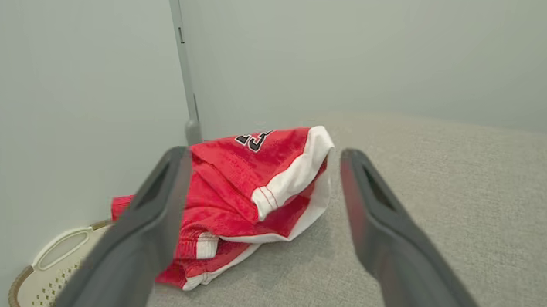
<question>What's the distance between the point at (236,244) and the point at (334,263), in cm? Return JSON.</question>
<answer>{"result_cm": 8.4}</answer>
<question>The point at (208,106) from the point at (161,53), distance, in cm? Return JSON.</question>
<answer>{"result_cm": 36.2}</answer>
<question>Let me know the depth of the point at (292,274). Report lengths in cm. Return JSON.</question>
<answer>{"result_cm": 31.6}</answer>
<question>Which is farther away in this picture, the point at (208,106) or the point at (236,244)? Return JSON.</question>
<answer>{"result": "point at (208,106)"}</answer>
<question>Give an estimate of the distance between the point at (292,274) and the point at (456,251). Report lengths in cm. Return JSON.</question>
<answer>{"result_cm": 13.7}</answer>
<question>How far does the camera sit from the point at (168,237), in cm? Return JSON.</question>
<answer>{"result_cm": 8.5}</answer>
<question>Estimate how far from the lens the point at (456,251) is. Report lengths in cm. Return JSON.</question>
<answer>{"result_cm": 31.9}</answer>
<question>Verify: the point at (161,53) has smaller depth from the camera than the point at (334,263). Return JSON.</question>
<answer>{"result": false}</answer>
